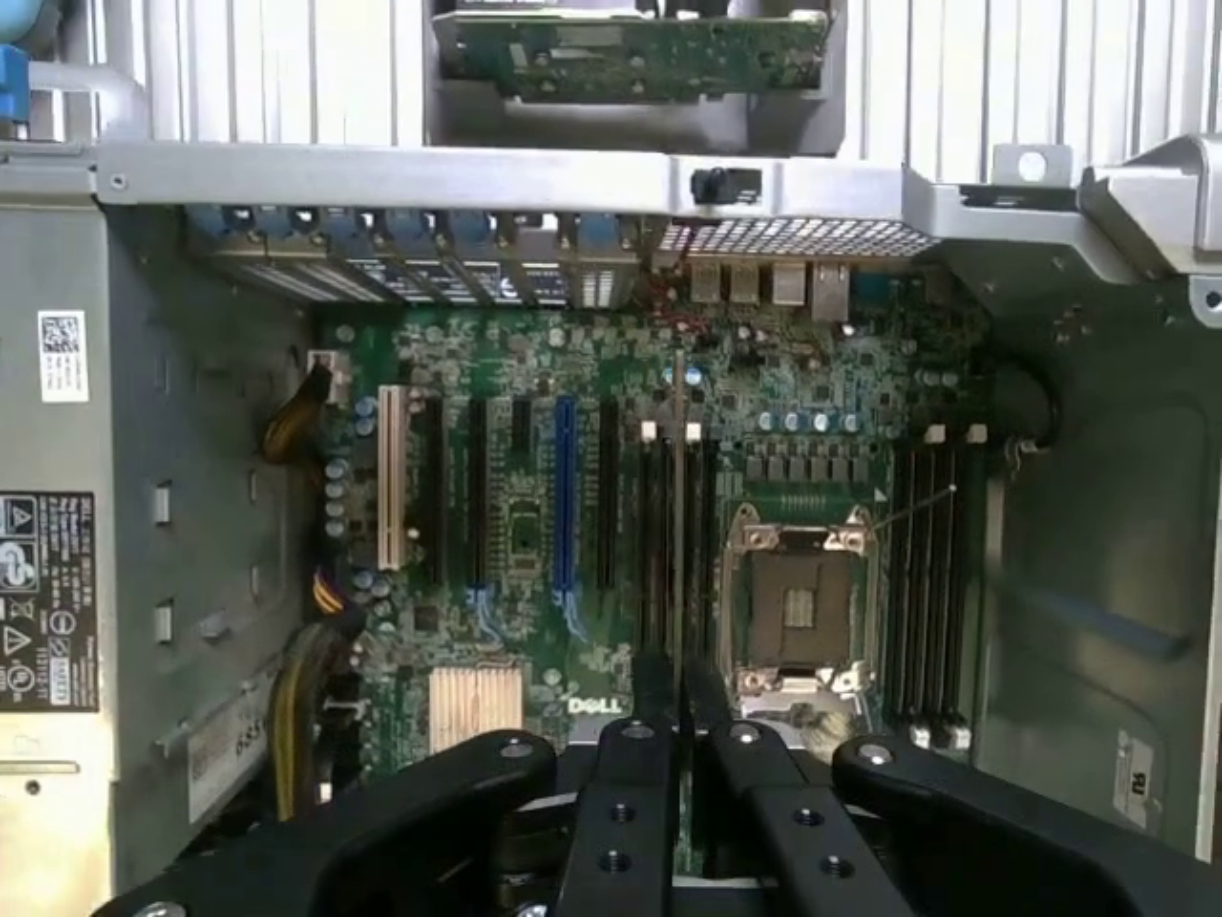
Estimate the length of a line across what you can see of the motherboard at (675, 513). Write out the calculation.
Physical size ~ 31.2 cm
Endpoints: (326, 531), (968, 498)
Apparent size = sqrt((968 - 326)**2 + (531 - 498)**2) = 643 px
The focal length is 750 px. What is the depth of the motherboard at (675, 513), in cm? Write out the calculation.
Distance from the camera = focal length * physical size / apparent size = 750 * 31.2 / 643 = 36.4 cm
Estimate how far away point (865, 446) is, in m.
0.367
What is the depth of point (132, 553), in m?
0.225
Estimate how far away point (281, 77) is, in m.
0.366
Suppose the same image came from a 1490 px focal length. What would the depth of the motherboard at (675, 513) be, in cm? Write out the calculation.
Distance from the camera = focal length * physical size / apparent size = 1490 * 31.2 / 643 = 72.3 cm
